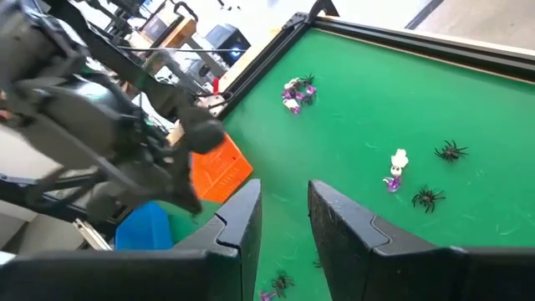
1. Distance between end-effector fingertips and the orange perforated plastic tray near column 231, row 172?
0.384 m
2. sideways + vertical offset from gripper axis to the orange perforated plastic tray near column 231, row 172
left: 0.072 m, down: 0.154 m
